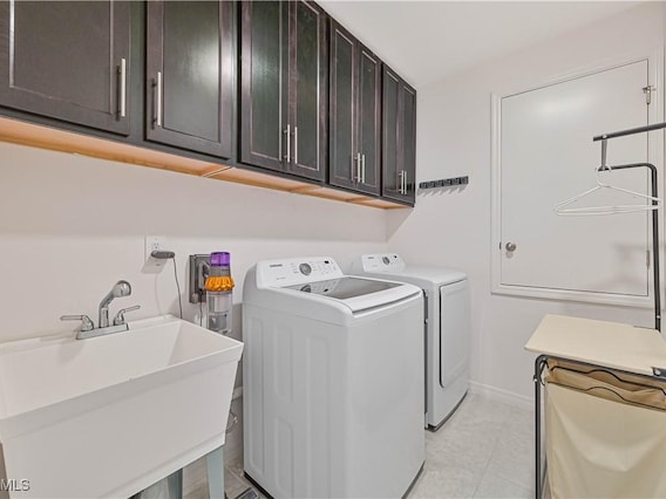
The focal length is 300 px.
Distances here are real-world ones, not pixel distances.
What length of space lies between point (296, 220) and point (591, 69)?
7.12ft

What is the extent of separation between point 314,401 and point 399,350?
0.43 metres

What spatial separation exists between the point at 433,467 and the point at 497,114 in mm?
2438

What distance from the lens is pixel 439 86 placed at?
2615 millimetres

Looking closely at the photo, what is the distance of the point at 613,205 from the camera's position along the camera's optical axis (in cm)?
192

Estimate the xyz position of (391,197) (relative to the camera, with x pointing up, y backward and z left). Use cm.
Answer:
(40, -231, -44)

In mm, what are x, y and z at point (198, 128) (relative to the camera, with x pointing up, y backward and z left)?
(468, -1135, 519)

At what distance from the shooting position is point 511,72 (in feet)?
7.52

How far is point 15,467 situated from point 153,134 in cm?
95

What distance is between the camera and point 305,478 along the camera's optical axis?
1.24 metres

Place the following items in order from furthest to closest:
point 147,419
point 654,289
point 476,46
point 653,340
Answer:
point 476,46 > point 654,289 > point 653,340 > point 147,419

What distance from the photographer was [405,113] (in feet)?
8.31

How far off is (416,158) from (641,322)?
189 cm

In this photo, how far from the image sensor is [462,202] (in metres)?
2.49

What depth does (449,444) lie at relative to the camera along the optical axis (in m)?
1.85

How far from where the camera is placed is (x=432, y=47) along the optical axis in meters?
2.16

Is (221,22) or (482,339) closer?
(221,22)

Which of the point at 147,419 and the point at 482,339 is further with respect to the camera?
the point at 482,339

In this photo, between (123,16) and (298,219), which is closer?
(123,16)

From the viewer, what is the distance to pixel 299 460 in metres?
1.26

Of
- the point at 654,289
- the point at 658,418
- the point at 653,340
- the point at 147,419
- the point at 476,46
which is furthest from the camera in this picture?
the point at 476,46

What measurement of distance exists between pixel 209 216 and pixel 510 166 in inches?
84.8

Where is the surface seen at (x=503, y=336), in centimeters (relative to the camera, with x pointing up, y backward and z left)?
(-66, -232, -129)
